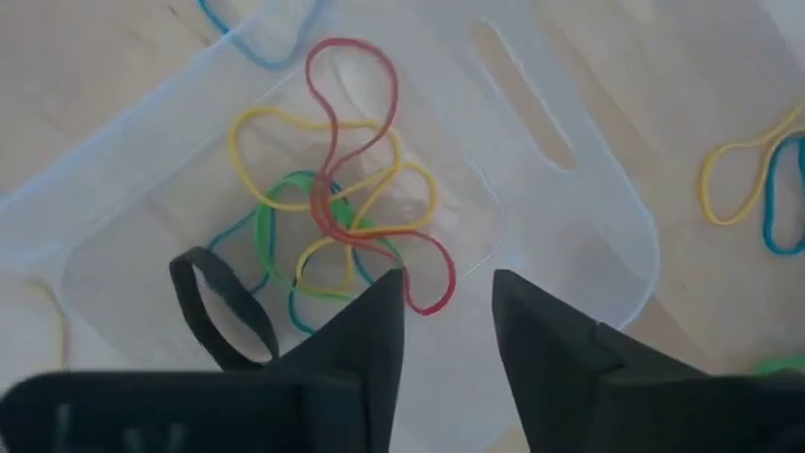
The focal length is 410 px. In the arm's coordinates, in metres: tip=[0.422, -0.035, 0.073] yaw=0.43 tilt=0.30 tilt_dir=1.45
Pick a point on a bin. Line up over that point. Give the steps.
Bin: pixel (591, 200)
Spot straight below the gripper: (396, 250)
Gap right in the image ≈ 0.099 m
Gap up in the image ≈ 0.022 m
Image right, in the arm's axes = (cos(yaw), sin(yaw)) = (cos(0.43), sin(0.43)) = (0.909, 0.417)
Image up, in the arm's axes = (-sin(yaw), cos(yaw)) = (-0.417, 0.909)
Move = gap right * image right + gap up * image up = 0.099 * (0.909, 0.417) + 0.022 * (-0.417, 0.909) = (0.081, 0.061) m
New position = tip + move = (0.422, -0.035) + (0.081, 0.061) = (0.503, 0.026) m
Length of the move = sqrt(0.081^2 + 0.061^2) = 0.101 m
Lined up before moving (within 0.02 m)? 0.101 >= 0.02, so no
